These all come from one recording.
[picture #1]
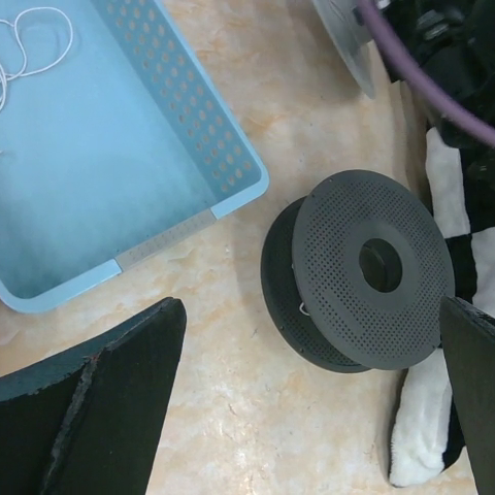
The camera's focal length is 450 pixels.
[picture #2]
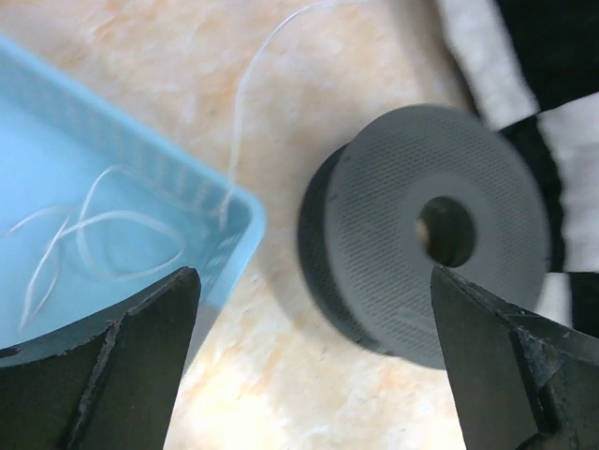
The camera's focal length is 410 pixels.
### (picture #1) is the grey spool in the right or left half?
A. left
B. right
B

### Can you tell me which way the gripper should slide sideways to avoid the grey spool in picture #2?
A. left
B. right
A

